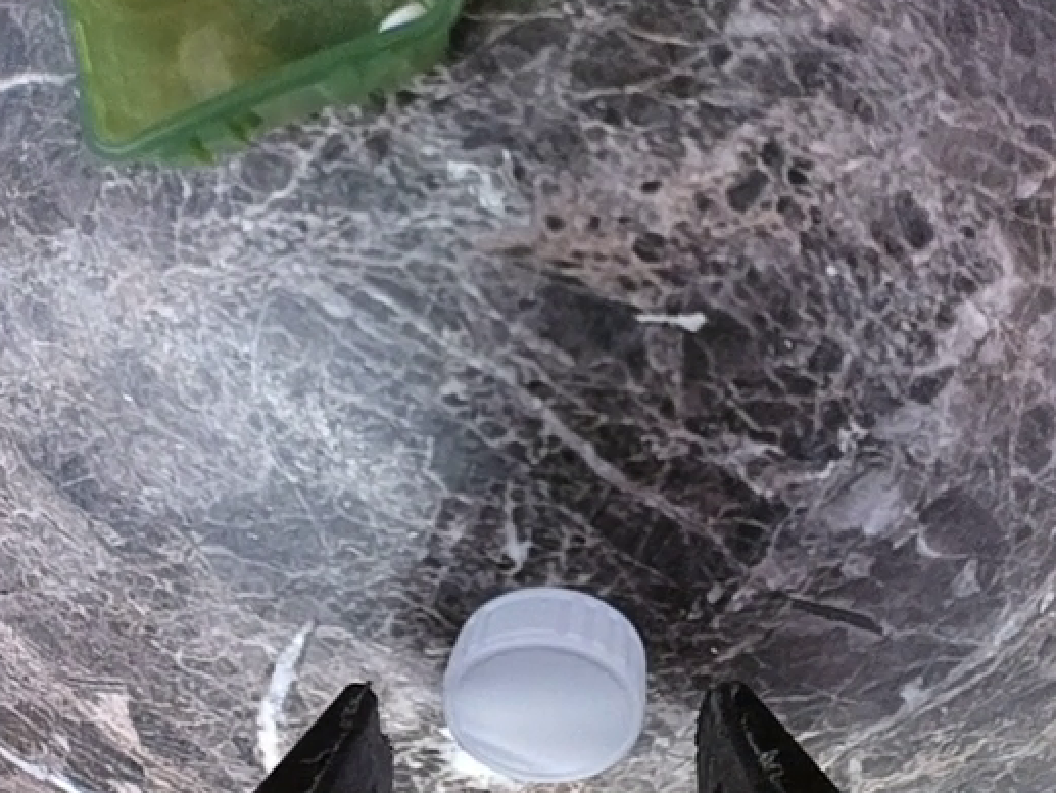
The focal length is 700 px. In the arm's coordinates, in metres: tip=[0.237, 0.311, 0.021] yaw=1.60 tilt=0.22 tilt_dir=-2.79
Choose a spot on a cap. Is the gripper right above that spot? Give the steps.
Cap: pixel (546, 679)
Where the gripper would land: (545, 719)
Error right in the picture: about 0.000 m
Error up in the picture: about 0.011 m
Picture right, in the arm's axes = (cos(yaw), sin(yaw)) = (cos(1.60), sin(1.60)) = (-0.029, 1.000)
Picture up, in the arm's axes = (-sin(yaw), cos(yaw)) = (-1.000, -0.029)
Move = error right * picture right + error up * picture up = 0.000 * (-0.029, 1.000) + 0.011 * (-1.000, -0.029) = (-0.011, 0.000) m
Target = tip + move = (0.237, 0.311) + (-0.011, 0.000) = (0.226, 0.311) m
Length of the move = sqrt((-0.011)^2 + 0.000^2) = 0.011 m
Lined up (within 0.02 m)? 0.011 < 0.02, so yes
